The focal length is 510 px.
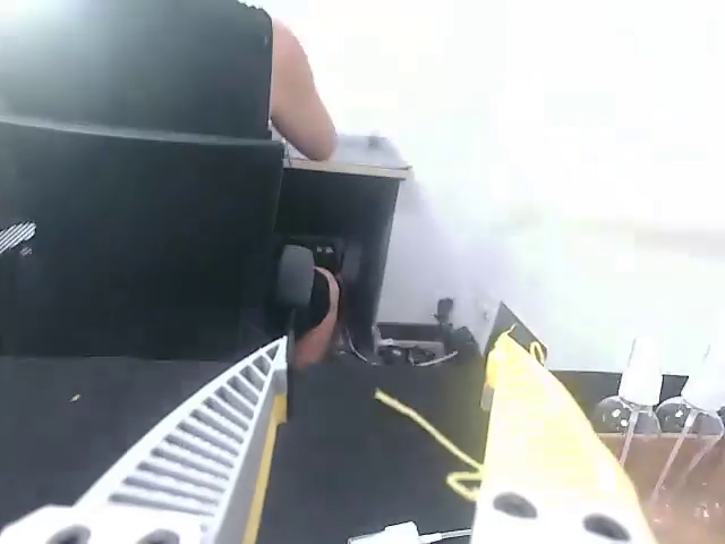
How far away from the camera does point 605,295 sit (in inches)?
43.96

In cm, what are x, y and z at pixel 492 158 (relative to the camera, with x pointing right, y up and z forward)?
(44.5, 33.3, 159.8)

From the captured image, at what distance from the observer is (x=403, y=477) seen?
0.393 meters

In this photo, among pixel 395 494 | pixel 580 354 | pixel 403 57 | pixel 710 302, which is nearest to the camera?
pixel 395 494

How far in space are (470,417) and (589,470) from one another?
410 millimetres

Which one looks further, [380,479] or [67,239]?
[67,239]

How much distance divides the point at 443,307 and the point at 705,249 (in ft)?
3.424

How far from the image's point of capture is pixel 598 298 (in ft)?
3.732

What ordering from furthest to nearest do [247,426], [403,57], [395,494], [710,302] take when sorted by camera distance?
[403,57] → [710,302] → [395,494] → [247,426]

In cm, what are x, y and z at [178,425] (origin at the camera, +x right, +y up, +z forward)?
(-3.2, -3.0, 9.6)

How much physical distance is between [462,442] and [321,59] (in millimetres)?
1504

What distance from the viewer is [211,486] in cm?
8.5

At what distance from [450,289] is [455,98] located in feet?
2.140

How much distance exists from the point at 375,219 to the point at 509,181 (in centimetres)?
47.9

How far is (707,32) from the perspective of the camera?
2.784 ft

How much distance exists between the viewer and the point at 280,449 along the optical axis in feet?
1.322

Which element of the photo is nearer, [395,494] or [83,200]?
[395,494]

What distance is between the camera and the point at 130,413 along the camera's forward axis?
1.379 ft

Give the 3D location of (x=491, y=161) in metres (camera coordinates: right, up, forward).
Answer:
(0.445, 0.326, 1.612)

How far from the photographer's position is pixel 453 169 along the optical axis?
1704mm

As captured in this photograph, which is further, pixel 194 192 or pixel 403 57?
pixel 403 57

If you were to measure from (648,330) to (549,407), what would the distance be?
105.0 cm

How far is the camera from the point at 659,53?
95.1 cm
